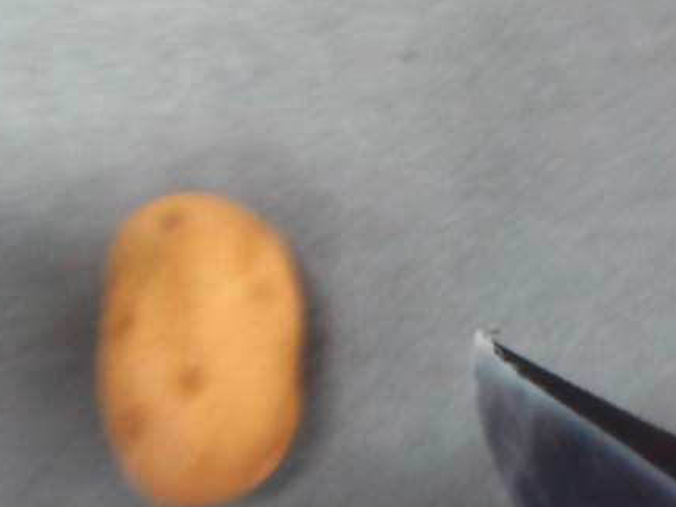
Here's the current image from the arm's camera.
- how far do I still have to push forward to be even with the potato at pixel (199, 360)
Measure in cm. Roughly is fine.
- 4 centimeters
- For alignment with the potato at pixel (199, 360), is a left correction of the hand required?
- yes
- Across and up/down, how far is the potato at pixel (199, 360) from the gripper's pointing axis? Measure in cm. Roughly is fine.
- left by 1 centimeter; down by 3 centimeters
